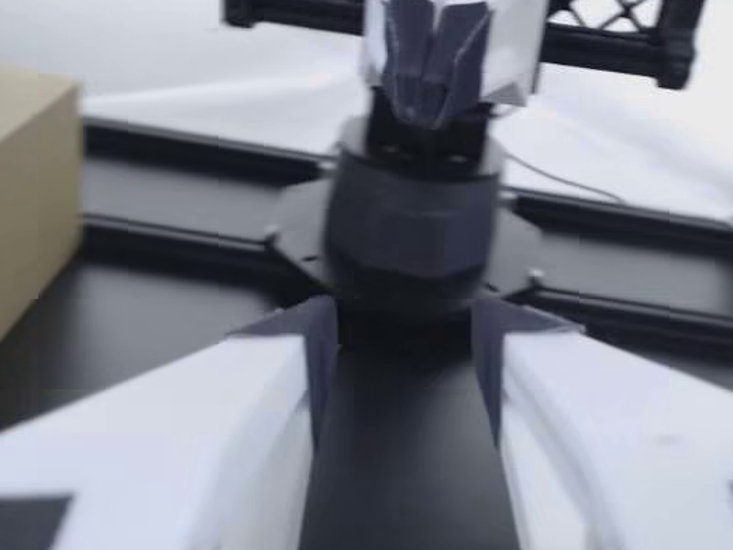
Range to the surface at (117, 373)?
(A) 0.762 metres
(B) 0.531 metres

(B) 0.531 metres

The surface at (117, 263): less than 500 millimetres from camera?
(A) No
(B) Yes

(A) No

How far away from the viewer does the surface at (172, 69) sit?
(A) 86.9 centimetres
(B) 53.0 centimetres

(A) 86.9 centimetres

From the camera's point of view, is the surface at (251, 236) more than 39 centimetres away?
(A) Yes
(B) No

(A) Yes

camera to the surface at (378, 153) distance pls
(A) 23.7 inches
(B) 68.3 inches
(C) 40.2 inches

(A) 23.7 inches

